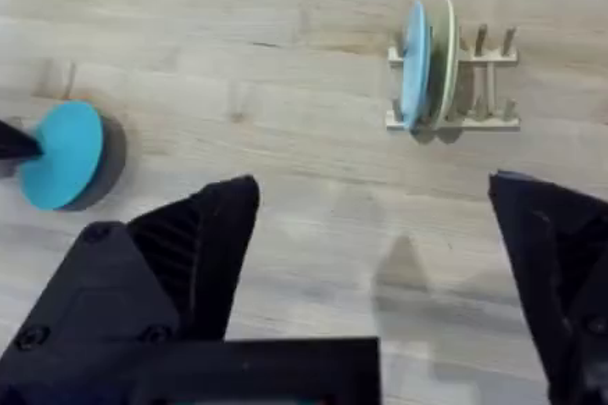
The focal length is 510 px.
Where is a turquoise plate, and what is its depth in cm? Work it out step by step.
Position in the image: (63, 155)
Edge pixels: (41, 208), (85, 103)
Span in pixels = sqrt((85 - 41)^2 + (208 - 103)^2) = 114 px
Real span: about 11.5 cm
Distance = focal length * real span / span in pixels = 510 * 11.5 / 114 = 51.4 cm
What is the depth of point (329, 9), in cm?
54.9
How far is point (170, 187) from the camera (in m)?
0.52
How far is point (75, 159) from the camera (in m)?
0.52
